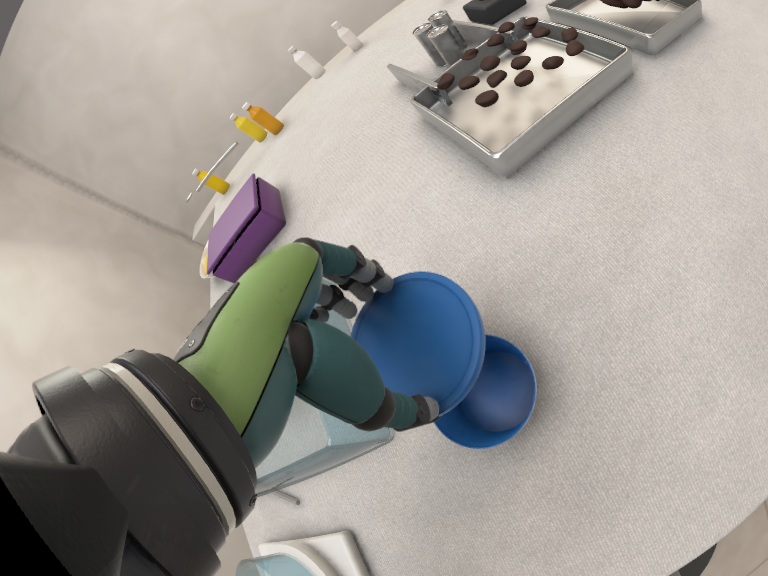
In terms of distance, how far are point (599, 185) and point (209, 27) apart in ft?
6.73

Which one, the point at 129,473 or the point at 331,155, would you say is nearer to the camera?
the point at 129,473

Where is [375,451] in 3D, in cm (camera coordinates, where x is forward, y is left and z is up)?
(33.8, 1.0, -20.2)

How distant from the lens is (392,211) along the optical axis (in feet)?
1.48

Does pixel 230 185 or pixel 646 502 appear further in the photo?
pixel 230 185

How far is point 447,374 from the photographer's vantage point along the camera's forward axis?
0.583ft

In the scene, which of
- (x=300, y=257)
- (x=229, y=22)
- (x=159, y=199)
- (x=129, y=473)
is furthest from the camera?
(x=159, y=199)

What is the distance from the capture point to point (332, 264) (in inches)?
6.08

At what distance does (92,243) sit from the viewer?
50.88 inches

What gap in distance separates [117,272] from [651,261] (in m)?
2.26

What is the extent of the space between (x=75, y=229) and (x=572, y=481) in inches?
95.96

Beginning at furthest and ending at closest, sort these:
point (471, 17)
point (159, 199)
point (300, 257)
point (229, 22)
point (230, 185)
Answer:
1. point (159, 199)
2. point (229, 22)
3. point (230, 185)
4. point (471, 17)
5. point (300, 257)

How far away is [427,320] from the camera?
0.651 ft

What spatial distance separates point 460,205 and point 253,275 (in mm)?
327

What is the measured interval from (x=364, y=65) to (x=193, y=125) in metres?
1.49

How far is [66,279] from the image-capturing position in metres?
1.03

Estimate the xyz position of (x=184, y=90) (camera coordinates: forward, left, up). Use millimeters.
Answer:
(1315, 1236, 1223)

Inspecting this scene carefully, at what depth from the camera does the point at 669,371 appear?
0.18 m

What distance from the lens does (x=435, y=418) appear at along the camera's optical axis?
0.16 m

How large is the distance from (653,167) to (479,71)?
0.35m

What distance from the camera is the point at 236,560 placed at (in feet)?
2.98

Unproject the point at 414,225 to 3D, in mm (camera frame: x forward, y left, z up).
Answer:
(415, -42, 87)
